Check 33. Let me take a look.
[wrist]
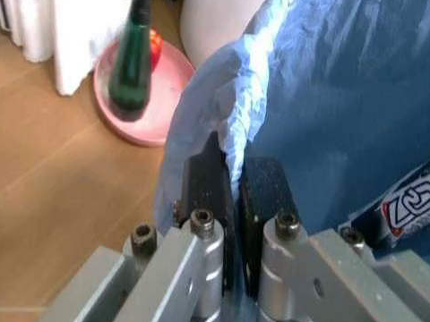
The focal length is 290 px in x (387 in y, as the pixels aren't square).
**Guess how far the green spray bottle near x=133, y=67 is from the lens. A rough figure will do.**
around 47 centimetres

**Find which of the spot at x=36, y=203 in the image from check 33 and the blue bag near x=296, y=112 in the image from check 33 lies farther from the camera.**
the spot at x=36, y=203 in the image from check 33

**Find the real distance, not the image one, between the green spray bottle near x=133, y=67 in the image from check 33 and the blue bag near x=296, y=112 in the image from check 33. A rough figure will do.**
around 34 centimetres

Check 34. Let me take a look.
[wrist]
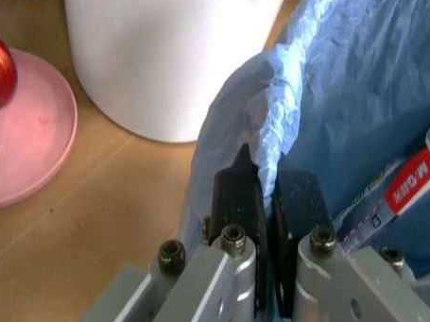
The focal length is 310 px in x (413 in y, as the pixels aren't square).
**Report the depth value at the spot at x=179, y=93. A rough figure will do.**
around 47 centimetres

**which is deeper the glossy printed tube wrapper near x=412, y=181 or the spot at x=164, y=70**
the spot at x=164, y=70

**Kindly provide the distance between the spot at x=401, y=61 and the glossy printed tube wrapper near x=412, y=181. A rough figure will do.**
around 7 centimetres

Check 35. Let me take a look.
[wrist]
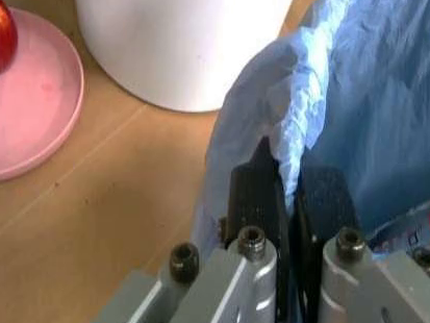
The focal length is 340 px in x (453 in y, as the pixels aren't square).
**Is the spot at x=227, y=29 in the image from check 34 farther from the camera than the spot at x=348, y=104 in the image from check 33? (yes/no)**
yes

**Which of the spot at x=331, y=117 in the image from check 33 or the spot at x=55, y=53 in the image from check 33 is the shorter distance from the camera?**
the spot at x=331, y=117 in the image from check 33

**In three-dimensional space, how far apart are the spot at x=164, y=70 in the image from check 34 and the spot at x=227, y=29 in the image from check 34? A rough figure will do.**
around 10 centimetres

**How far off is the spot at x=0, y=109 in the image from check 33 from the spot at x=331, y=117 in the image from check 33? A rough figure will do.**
around 51 centimetres

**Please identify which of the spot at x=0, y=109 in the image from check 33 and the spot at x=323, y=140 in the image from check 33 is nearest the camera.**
the spot at x=323, y=140 in the image from check 33

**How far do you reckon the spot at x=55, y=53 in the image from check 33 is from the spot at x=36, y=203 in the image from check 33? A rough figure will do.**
around 19 centimetres

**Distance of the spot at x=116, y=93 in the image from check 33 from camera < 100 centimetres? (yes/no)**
yes

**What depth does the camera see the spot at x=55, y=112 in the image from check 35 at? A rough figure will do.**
around 49 centimetres

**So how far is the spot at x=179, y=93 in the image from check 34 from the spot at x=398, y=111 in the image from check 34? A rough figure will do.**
around 33 centimetres

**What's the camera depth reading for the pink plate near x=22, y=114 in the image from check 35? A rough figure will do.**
around 49 centimetres

